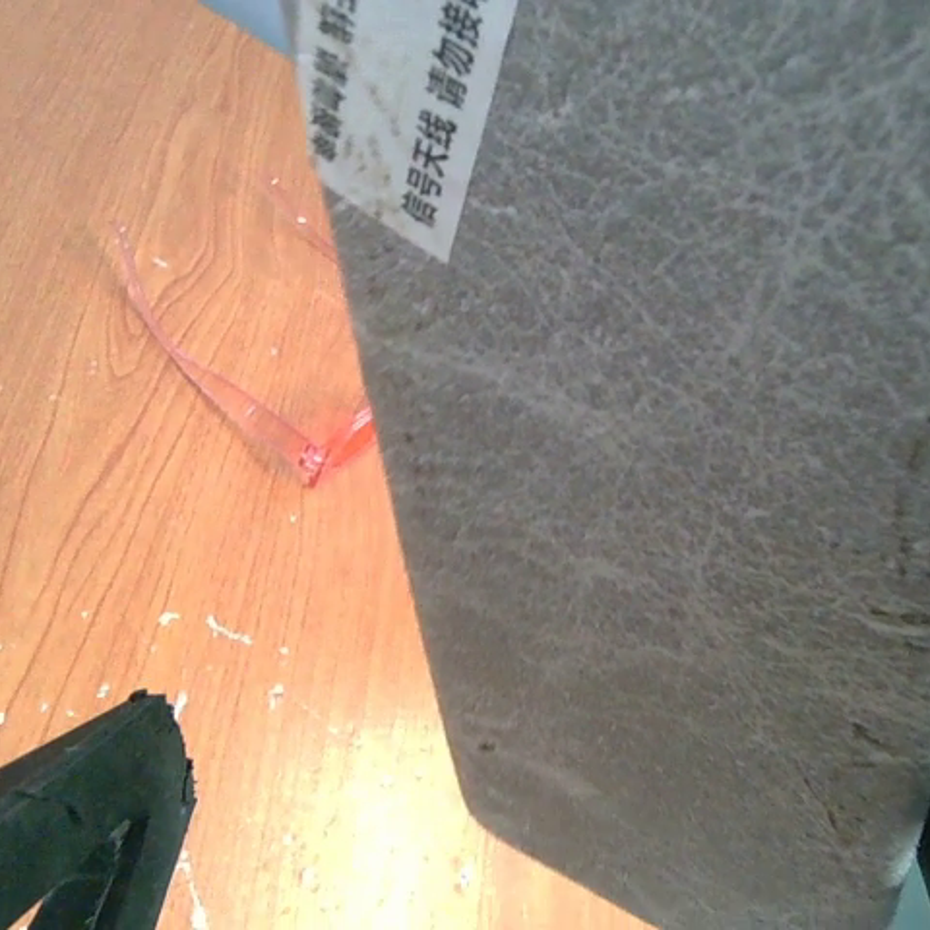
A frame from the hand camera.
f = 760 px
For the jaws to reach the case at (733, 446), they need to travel 0.018 m to the right, 0.043 m up and 0.005 m back.
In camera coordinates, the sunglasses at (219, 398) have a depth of 0.361 m.
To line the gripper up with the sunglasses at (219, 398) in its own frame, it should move 0.154 m to the left and 0.050 m down.
